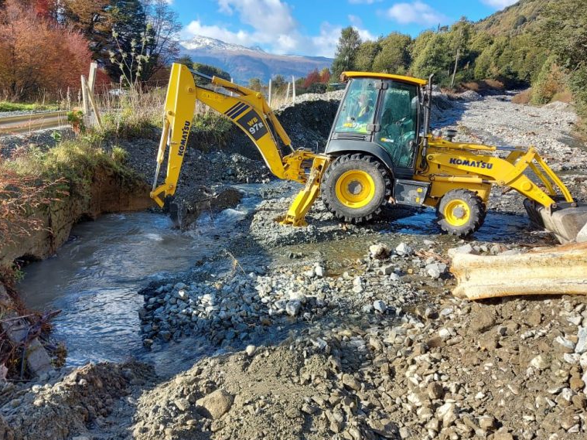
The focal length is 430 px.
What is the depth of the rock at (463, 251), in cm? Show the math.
Edge pixels: (447, 253), (473, 247)
True size ≈ 35.8 cm
Apparent size = √((473 − 447)² + (253 − 247)²) = 27 px
Depth = focal length × true size / apparent size = 430 × 35.8 / 27 = 570.1 cm
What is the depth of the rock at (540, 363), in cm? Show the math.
Edge pixels: (529, 362), (549, 362)
True size ≈ 15.2 cm
Apparent size = 549 − 529 = 20 px
Depth = focal length × true size / apparent size = 430 × 15.2 / 20 = 326.8 cm
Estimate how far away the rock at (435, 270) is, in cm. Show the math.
Edge pixels: (425, 269), (447, 269)
True size ≈ 29.5 cm
Apparent size = 447 − 425 = 22 px
Depth = focal length × true size / apparent size = 430 × 29.5 / 22 = 576.6 cm
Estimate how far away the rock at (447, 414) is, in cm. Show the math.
Edge pixels: (446, 402), (446, 427)
True size ≈ 17.0 cm
Apparent size = 427 − 402 = 25 px
Depth = focal length × true size / apparent size = 430 × 17.0 / 25 = 292.4 cm
